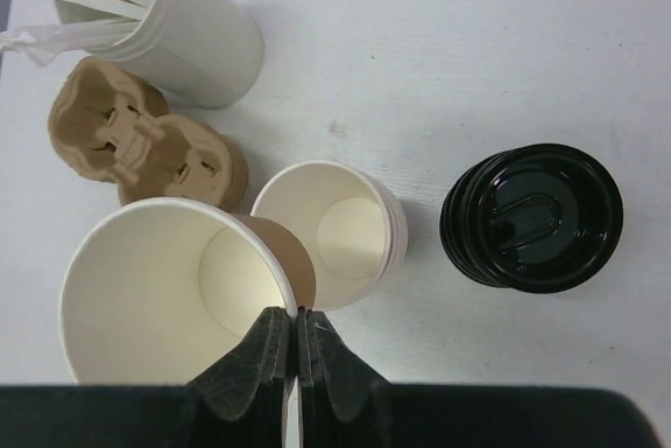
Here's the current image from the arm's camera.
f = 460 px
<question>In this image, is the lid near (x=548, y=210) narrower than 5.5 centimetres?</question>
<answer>No</answer>
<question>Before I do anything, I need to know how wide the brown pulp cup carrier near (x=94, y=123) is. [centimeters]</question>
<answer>8.6 centimetres</answer>
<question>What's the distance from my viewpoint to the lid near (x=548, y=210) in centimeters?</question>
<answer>28.8 centimetres</answer>
